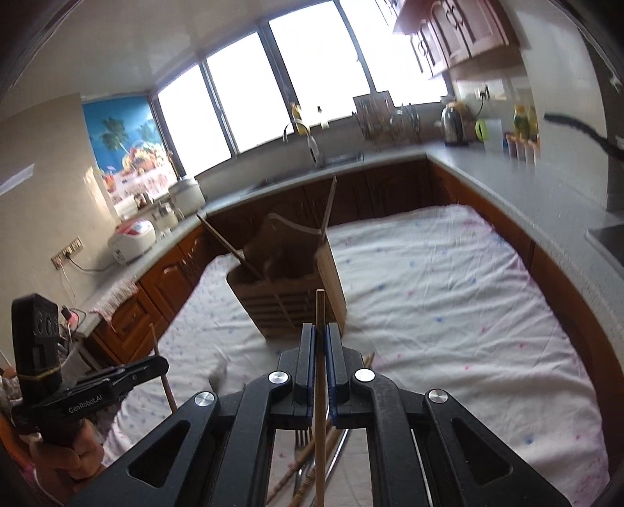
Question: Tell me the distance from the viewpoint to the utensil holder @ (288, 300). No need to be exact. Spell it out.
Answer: Thirty-four centimetres

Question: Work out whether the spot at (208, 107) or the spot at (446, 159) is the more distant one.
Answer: The spot at (208, 107)

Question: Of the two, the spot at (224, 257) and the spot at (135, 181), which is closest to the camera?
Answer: The spot at (224, 257)

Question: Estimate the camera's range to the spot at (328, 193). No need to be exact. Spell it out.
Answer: One hundred thirty-two centimetres

